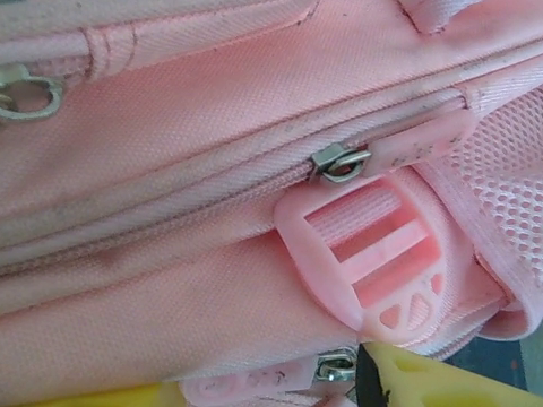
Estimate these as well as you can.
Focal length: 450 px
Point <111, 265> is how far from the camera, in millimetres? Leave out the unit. 62
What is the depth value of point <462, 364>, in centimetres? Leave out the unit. 37.7
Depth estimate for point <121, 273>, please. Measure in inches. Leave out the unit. 2.5
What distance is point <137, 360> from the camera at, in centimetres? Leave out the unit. 6.7
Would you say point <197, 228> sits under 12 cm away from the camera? yes
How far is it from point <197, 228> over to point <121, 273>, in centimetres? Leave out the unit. 1.3
